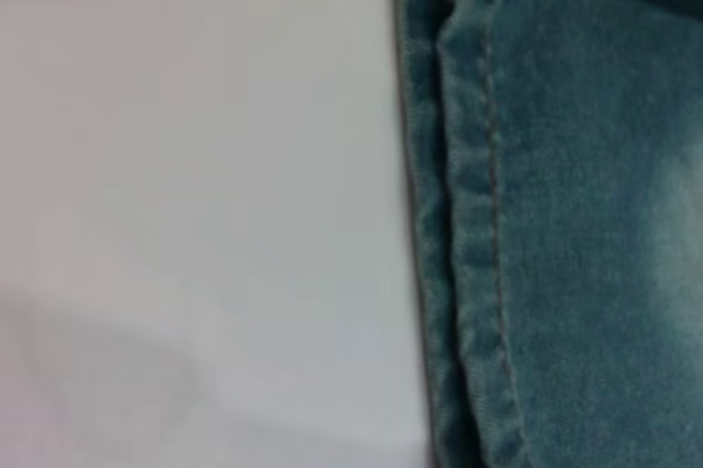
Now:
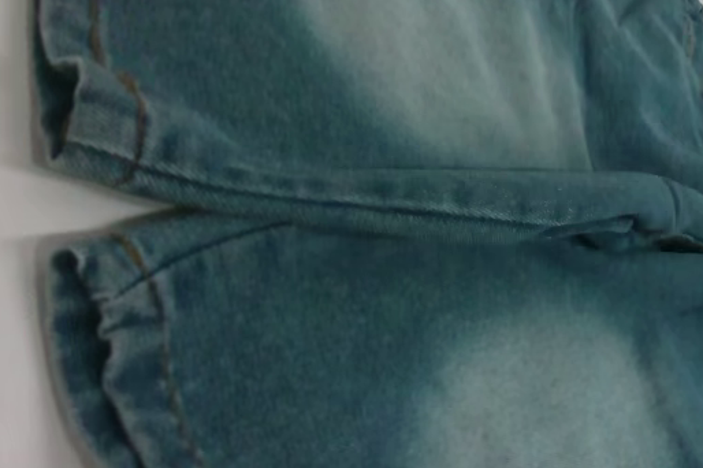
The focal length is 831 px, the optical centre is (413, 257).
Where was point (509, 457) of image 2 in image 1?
out of view
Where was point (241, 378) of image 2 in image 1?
[537, 82]
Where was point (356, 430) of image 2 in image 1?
[616, 170]
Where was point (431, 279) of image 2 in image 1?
[694, 60]
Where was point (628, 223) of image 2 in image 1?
out of view
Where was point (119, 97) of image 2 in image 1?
out of view
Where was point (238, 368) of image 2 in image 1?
[536, 72]
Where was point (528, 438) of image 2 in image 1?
out of view
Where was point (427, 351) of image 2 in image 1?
[681, 125]
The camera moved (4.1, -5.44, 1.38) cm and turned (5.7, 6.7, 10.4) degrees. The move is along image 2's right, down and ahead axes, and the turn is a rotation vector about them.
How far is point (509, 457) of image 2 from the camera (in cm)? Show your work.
In image 1: out of view, so can't triangulate
Depth by eye ~ 27.0 cm
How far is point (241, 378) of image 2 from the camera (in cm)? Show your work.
In image 1: (537, 82)
Lens distortion: small
Corrected for the turn = (537, 82) rotated by (-5.7, -6.7, -10.4) degrees = (413, 157)
Disparity in y = 157 - 378 = -221 px
Pixels from centre = 157 - 257 = -100 px
Depth = (focal length * move down - pixels from centre * move ahead) / disparity = (831 * (-5.44) - (-100) * 1.38) / (-221) = (-4520.64 - (-138)) / (-221) = -4382.64 / (-221) = 19.8 cm
